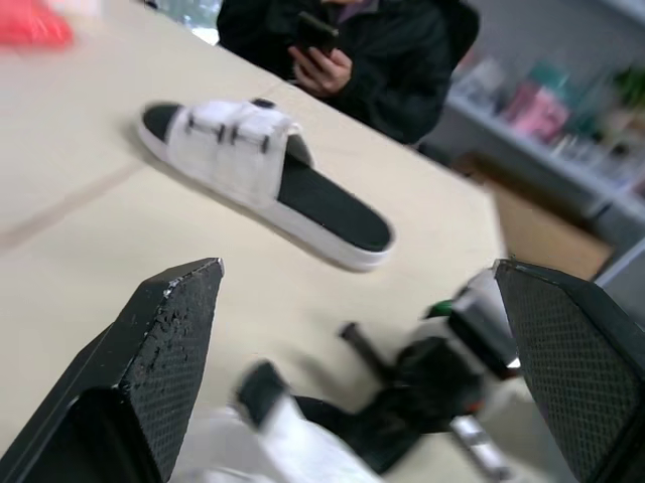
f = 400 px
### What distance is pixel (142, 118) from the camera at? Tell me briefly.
Pixel (142, 118) sits 0.370m from the camera.

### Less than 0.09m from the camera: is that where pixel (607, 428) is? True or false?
true

